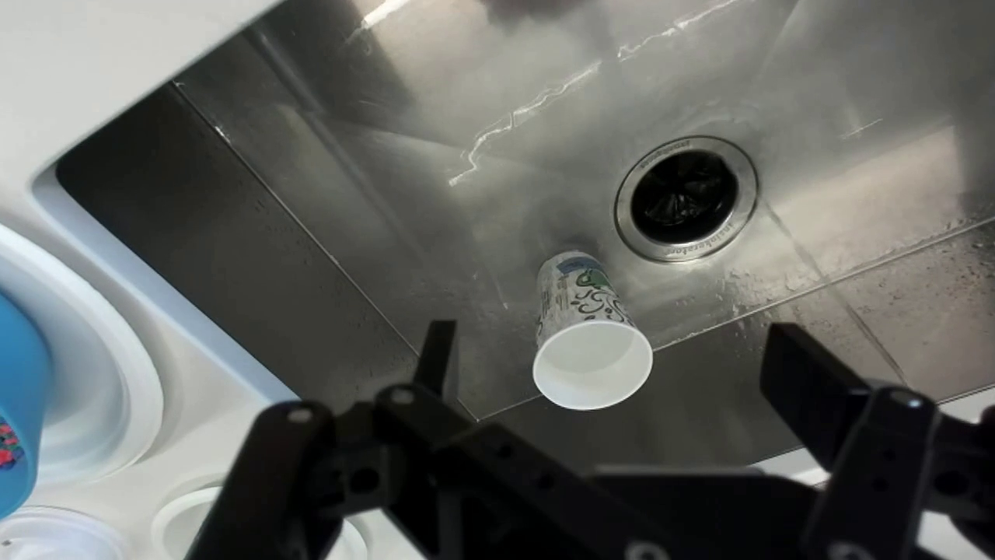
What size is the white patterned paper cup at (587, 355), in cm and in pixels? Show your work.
True size ≈ 12.1 cm
Opposite edges: (538, 275), (616, 403)
Apparent size = √((616 - 538)² + (403 - 275)²) = 150 px
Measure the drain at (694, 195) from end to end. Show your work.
True size ≈ 11.3 cm
Opposite edges: (618, 228), (753, 170)
Apparent size = √((753 - 618)² + (228 - 170)²) = 147 px
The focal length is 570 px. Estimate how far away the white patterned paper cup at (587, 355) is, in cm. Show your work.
Distance from the camera = focal length × true size / apparent size = 570 × 12.1 / 150 = 46.0 cm
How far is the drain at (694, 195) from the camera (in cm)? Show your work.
Distance from the camera = focal length × true size / apparent size = 570 × 11.3 / 147 = 43.8 cm
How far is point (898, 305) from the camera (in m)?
0.475
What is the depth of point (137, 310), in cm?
29.9
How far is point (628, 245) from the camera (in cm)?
49.1
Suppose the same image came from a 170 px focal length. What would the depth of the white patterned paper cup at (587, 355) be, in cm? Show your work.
Distance from the camera = focal length × true size / apparent size = 170 × 12.1 / 150 = 13.7 cm
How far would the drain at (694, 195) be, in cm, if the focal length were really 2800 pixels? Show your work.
Distance from the camera = focal length × true size / apparent size = 2800 × 11.3 / 147 = 215.2 cm
